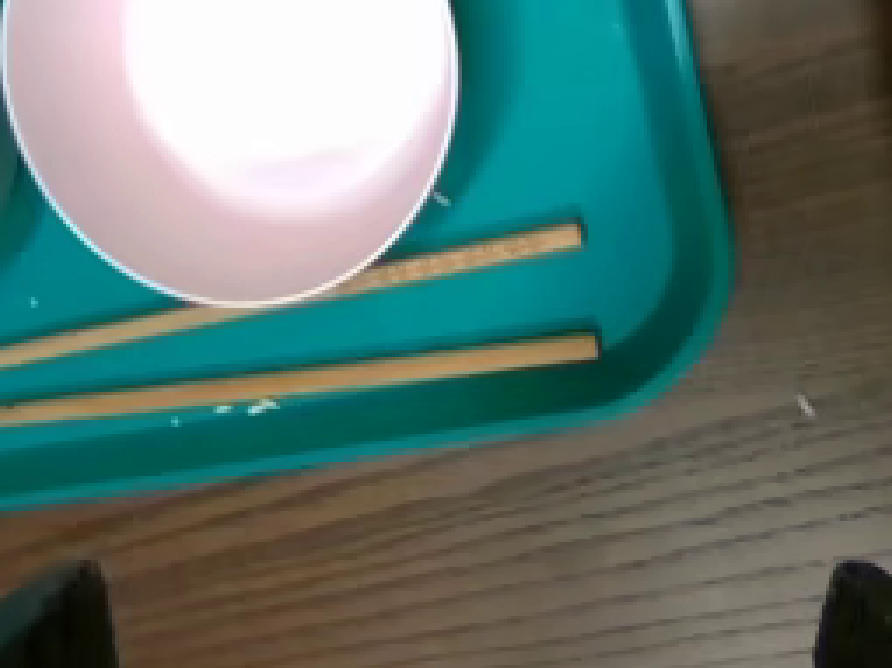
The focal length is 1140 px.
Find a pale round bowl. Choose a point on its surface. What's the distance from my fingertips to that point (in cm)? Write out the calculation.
Where the fingertips would meet: at (456, 621), depth ≈ 9.5 cm
Pale round bowl: at (232, 64), depth ≈ 31.8 cm
Forward = object depth − fingertip depth = 31.8 − 9.5 = 22.3 cm
Right of the fingertips ≈ -6.3 cm
Down from the fingertips ≈ -7.4 cm
Distance = √(forward² + right² + down²) = √(22.3² + (-6.3)² + (-7.4)²) = 24.3 cm
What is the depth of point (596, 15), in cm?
30.0
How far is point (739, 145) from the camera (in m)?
0.300
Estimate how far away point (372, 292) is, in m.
0.331
